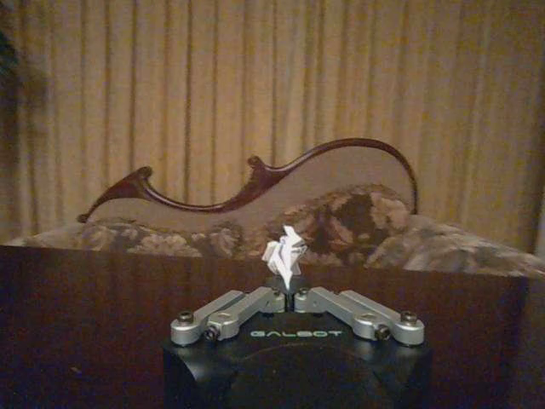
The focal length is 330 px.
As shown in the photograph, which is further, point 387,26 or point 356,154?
point 387,26

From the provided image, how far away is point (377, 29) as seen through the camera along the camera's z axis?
2.042 metres

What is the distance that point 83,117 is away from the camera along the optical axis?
2.172 m

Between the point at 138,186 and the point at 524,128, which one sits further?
the point at 524,128

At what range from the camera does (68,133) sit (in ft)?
7.180

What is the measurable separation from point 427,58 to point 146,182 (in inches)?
72.11

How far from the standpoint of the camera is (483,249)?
97.7cm

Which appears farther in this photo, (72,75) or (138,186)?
(72,75)

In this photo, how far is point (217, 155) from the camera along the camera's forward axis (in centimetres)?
218.5

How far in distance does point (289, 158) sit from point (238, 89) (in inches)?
21.42

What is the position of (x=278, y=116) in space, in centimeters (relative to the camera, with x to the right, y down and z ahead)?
(5.9, -57.5, 211.6)

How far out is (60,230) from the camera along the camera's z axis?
1.535 metres

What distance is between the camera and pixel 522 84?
80.27 inches

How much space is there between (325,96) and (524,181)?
1.385 meters

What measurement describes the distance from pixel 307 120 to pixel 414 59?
0.758 meters

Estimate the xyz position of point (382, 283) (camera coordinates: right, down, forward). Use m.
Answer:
(0.146, 0.098, 0.425)

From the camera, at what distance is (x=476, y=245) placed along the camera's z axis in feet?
3.342
